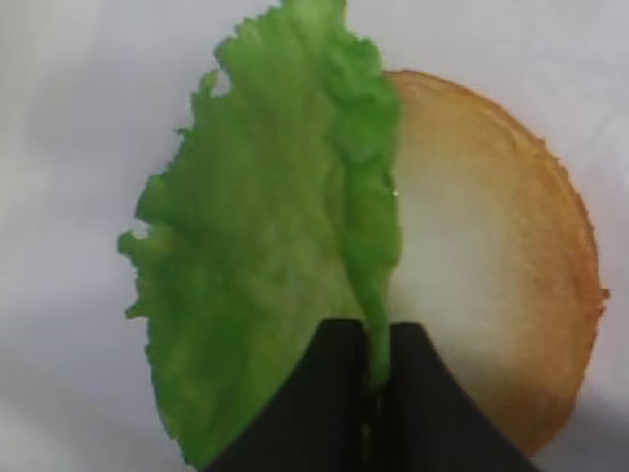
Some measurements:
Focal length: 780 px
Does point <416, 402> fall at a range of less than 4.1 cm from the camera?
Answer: No.
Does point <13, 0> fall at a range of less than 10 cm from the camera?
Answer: No.
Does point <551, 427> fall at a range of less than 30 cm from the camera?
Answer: Yes.
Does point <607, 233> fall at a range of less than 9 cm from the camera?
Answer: No.
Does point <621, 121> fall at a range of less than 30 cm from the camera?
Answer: Yes.
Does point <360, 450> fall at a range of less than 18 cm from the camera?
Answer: Yes.
